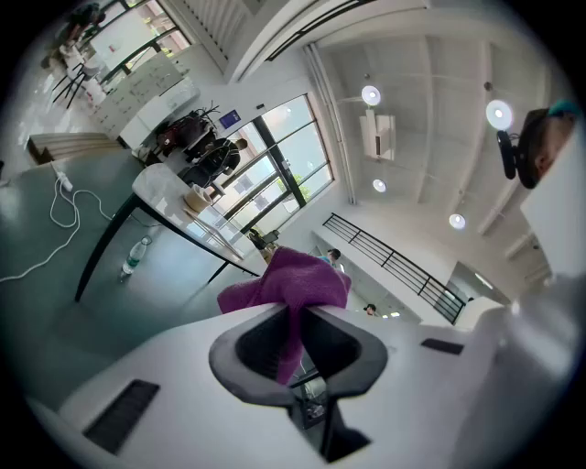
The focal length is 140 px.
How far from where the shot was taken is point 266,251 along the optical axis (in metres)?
4.571

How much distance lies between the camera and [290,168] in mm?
4545

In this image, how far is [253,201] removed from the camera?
173.76 inches

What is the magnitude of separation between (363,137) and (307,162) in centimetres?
217.3

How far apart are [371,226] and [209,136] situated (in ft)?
20.120

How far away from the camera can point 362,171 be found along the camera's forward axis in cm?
571.7

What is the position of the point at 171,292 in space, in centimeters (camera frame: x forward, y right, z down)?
(106.0, -118.5, 57.0)

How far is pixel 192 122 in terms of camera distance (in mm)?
1715

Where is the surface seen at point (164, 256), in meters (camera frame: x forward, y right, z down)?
(1.261, -1.468, 0.252)

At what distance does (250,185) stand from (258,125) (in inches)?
69.71

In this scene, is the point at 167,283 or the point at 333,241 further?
the point at 333,241

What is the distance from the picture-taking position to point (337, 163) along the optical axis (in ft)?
16.715

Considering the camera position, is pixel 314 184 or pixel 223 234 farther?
pixel 314 184

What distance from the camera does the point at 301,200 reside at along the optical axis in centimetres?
544.3

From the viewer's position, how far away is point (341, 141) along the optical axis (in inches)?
165.94

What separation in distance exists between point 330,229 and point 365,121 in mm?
4304

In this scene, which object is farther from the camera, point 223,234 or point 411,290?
point 411,290
